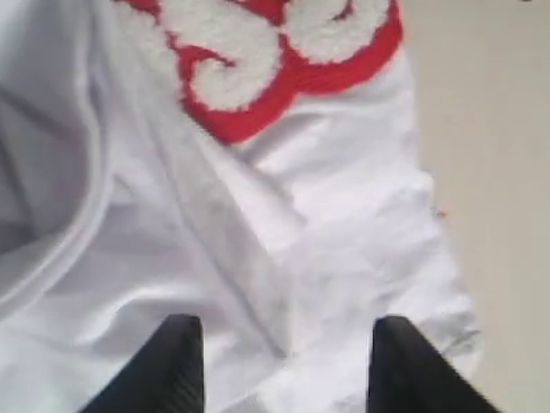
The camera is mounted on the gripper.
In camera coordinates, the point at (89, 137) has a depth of 187 mm.
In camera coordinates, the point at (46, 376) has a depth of 215 mm.
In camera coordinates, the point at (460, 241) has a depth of 354 mm.
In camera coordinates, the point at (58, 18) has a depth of 176 mm.
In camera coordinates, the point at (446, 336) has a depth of 373 mm.
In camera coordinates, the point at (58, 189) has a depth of 191 mm.
